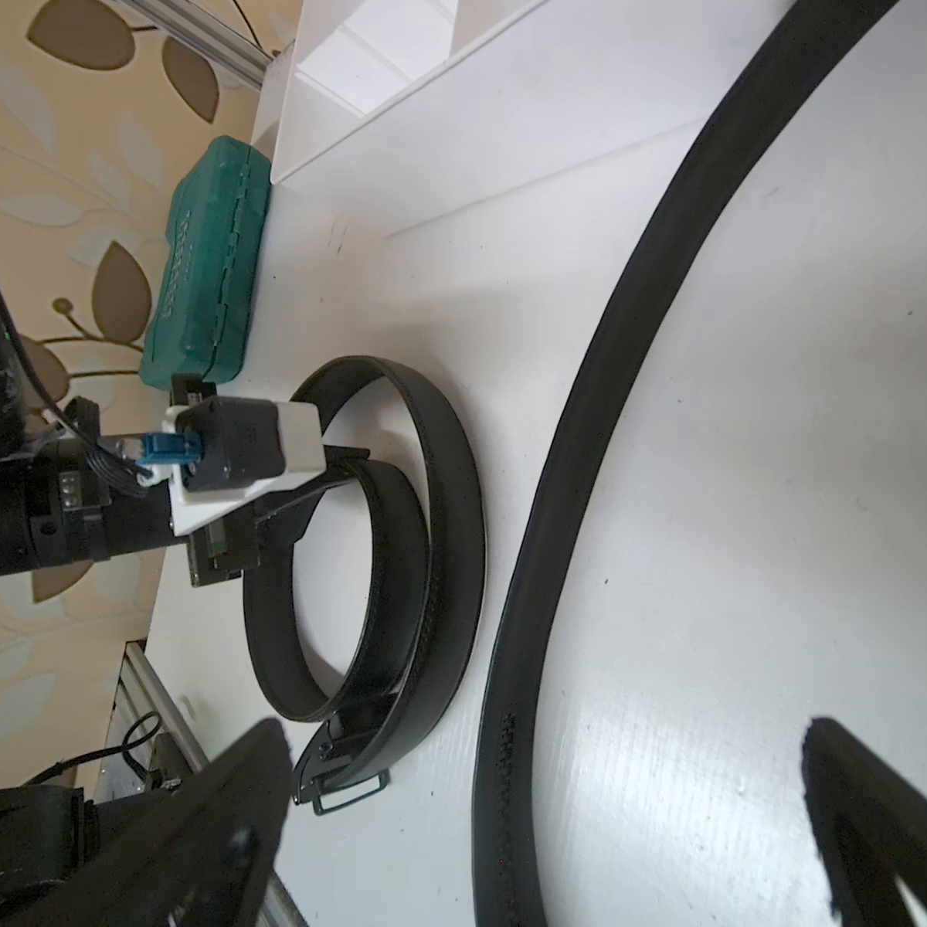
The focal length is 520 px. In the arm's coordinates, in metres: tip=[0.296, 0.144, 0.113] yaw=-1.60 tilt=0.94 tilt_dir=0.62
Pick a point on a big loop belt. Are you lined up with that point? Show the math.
Big loop belt: at (534, 546)
Spot straight below the gripper: (741, 681)
Error right in the picture ≈ -0.076 m
Error up in the picture ≈ 0.045 m
Picture right, in the arm's axes = (cos(yaw), sin(yaw)) = (cos(-1.60), sin(-1.60)) = (-0.029, -1.000)
Picture up, in the arm's axes = (-sin(yaw), cos(yaw)) = (1.000, -0.029)
Move = error right * picture right + error up * picture up = -0.076 * (-0.029, -1.000) + 0.045 * (1.000, -0.029) = (0.047, 0.075) m
New position = tip + move = (0.296, 0.144) + (0.047, 0.075) = (0.343, 0.219) m
Length of the move = sqrt(0.047^2 + 0.075^2) = 0.089 m
Lined up (within 0.02 m)? 0.089 >= 0.02, so no
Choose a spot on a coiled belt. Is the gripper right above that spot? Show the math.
Coiled belt: at (461, 515)
Spot straight below the gripper: (741, 681)
Error right in the picture ≈ -0.128 m
Error up in the picture ≈ 0.061 m
Picture right, in the arm's axes = (cos(yaw), sin(yaw)) = (cos(-1.60), sin(-1.60)) = (-0.029, -1.000)
Picture up, in the arm's axes = (-sin(yaw), cos(yaw)) = (1.000, -0.029)
Move = error right * picture right + error up * picture up = -0.128 * (-0.029, -1.000) + 0.061 * (1.000, -0.029) = (0.065, 0.126) m
New position = tip + move = (0.296, 0.144) + (0.065, 0.126) = (0.361, 0.270) m
Length of the move = sqrt(0.065^2 + 0.126^2) = 0.142 m
Lined up (within 0.02 m)? 0.142 >= 0.02, so no
